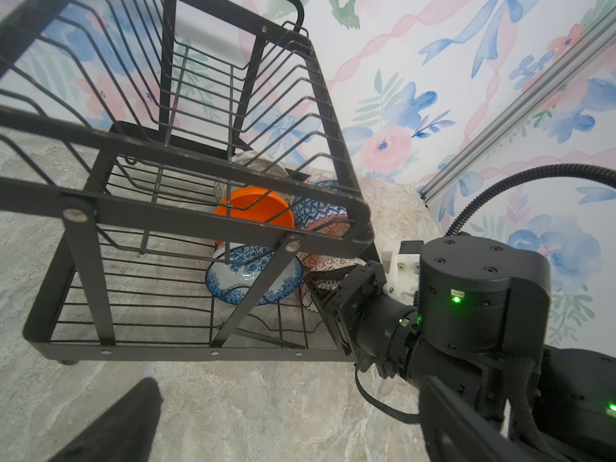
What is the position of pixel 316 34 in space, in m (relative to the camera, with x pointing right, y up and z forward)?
(0.012, 0.289, 0.432)

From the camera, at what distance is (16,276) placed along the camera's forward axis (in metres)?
0.265

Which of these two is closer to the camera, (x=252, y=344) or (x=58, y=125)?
(x=58, y=125)

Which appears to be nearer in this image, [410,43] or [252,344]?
[252,344]

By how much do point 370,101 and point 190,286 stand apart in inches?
18.52

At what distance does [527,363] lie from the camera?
0.159 m

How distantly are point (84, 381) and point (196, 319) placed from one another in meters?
0.119

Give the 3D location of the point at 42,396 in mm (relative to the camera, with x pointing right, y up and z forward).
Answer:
(-248, -145, 228)

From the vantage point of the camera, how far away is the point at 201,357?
0.278 meters

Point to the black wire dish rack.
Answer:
(145,200)

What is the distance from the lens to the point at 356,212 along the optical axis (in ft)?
0.562

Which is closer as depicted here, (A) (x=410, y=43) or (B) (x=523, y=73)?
(A) (x=410, y=43)

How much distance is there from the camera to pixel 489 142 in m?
0.706

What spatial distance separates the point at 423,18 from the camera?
1.519ft

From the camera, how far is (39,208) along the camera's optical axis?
10.4cm

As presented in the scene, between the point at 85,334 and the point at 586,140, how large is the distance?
0.887m

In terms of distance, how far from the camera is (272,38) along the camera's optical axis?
30.8 cm

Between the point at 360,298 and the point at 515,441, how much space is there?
0.428ft
